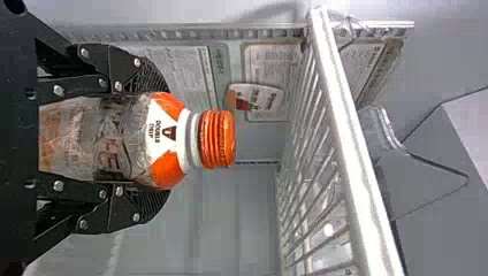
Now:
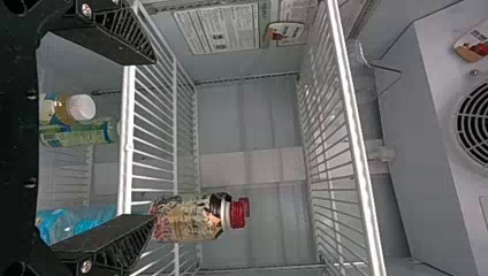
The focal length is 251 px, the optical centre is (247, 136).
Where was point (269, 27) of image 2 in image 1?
[230, 88]
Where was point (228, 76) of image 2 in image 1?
hidden
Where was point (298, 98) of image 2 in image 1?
[278, 198]
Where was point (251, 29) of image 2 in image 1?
[204, 90]
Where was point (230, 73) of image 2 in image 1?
hidden
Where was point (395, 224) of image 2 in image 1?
out of view
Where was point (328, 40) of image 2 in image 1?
[319, 103]
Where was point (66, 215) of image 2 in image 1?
out of view
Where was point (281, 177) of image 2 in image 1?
out of view
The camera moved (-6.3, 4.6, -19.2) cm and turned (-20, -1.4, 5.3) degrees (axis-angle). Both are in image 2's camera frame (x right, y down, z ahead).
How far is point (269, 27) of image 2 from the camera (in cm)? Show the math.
In image 1: (230, 88)
Lens distortion: small
Corrected for the turn = (230, 88) rotated by (20, 1.4, -5.3) degrees = (225, -12)
Disparity in x = 225 - 269 = -44 px
Pixels from centre = 225 - 247 = -22 px
Depth = (focal length · move right - pixels from centre · move ahead) / disparity = (251 · (-6.3) - (-22) · (-19.2)) / (-44) = (-1581.3 - 422.4) / (-44) = -2003.7 / (-44) = 45.5 cm
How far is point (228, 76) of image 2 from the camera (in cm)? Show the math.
In image 1: hidden, so can't triangulate
Estimated depth ≈ 64.2 cm
